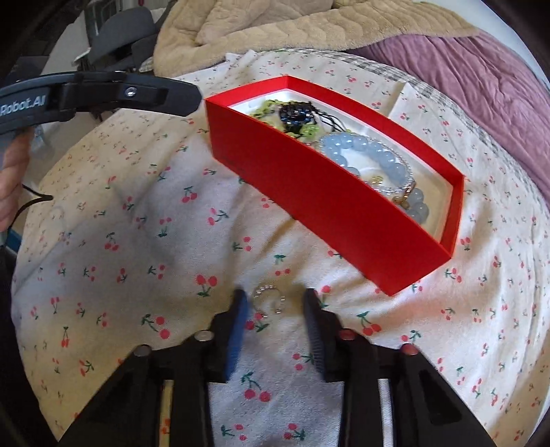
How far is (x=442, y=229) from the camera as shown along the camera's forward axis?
9.2 cm

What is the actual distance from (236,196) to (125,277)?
97 mm

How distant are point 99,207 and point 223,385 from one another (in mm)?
175

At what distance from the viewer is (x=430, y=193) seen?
111 millimetres

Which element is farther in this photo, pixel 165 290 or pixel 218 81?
pixel 218 81

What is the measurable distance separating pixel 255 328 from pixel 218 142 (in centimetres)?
13.2

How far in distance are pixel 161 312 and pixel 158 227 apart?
5.9cm

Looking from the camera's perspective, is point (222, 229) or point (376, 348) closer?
point (376, 348)

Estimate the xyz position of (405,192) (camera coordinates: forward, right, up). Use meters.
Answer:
(0.109, 0.078, 0.030)

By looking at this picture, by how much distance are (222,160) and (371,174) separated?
0.114m

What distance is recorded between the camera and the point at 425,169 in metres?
0.120

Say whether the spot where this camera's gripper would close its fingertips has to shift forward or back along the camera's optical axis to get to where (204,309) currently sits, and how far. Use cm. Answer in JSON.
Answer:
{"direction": "back", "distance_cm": 2.1}

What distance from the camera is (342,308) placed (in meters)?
0.109

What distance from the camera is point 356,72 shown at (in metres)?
0.233

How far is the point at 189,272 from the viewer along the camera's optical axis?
12.0 cm

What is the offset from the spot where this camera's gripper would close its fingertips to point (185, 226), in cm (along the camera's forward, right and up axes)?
(0.5, -6.3, 4.7)

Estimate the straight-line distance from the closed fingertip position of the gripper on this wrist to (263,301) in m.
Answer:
0.019

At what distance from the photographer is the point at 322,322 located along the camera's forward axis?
3.42 inches

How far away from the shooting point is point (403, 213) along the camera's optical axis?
0.077 m

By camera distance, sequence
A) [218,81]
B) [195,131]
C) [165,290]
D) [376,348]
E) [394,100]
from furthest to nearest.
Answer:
1. [218,81]
2. [394,100]
3. [195,131]
4. [165,290]
5. [376,348]

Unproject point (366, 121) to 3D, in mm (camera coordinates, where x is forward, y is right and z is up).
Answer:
(138, 72, 96)

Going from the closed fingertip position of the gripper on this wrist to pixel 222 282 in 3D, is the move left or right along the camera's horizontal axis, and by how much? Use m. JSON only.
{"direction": "left", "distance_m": 0.031}

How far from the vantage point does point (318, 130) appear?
0.133 meters

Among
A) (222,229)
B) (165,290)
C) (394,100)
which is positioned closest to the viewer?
(165,290)

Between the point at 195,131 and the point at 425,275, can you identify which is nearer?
the point at 425,275

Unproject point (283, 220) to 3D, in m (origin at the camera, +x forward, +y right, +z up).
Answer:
(0.136, 0.004, 0.014)

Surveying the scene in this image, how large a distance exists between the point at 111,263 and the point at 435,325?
0.222 meters
